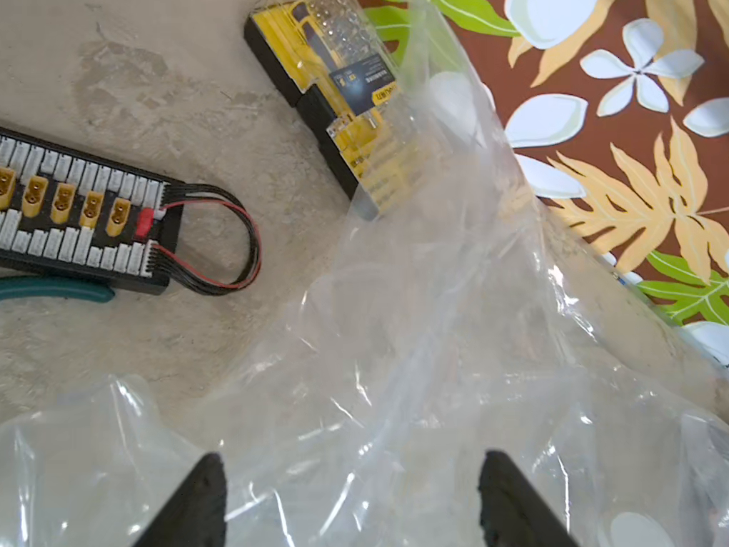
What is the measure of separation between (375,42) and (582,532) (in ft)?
1.439

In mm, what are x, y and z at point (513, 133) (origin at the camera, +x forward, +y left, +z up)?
(533, -170, 151)

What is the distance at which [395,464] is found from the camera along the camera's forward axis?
1.171 feet

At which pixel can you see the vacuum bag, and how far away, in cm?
(421,380), 39.0 cm

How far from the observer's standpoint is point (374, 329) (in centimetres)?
37.8

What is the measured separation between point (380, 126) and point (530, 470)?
0.985 feet

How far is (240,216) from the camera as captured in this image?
32.4 centimetres

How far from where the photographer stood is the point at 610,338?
0.560 metres

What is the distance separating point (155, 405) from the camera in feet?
0.915

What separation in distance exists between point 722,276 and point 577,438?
31.7 centimetres

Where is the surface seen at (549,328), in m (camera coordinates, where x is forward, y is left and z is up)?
(0.499, -0.188, -0.049)

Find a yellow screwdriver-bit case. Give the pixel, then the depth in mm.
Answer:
(340,85), 371 mm

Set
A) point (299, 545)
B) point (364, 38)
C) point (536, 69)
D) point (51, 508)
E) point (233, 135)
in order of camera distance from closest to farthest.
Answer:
point (51, 508) → point (299, 545) → point (233, 135) → point (364, 38) → point (536, 69)

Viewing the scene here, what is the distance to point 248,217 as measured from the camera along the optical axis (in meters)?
0.325

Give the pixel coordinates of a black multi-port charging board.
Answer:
(13, 204)

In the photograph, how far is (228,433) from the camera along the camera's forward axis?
29.8 centimetres

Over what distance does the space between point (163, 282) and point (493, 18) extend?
0.370 metres

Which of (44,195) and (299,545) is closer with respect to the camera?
(44,195)

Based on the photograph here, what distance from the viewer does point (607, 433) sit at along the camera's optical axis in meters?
0.504

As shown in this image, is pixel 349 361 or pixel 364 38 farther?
pixel 364 38
